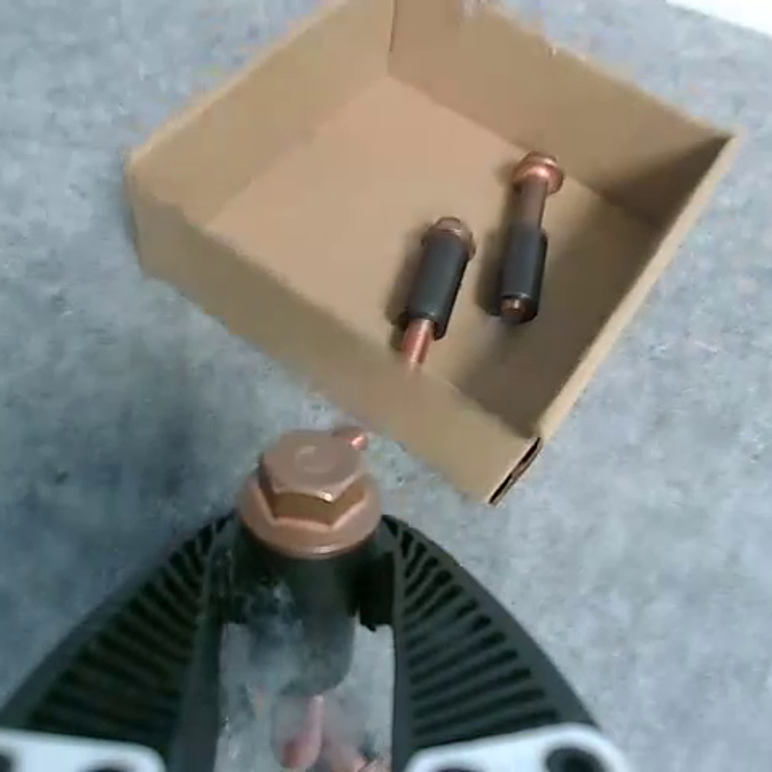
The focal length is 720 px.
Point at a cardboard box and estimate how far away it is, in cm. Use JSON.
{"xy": [283, 200], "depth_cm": 28.4}
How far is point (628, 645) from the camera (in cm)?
21.6
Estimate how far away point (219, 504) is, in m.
0.222
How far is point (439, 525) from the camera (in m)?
0.227
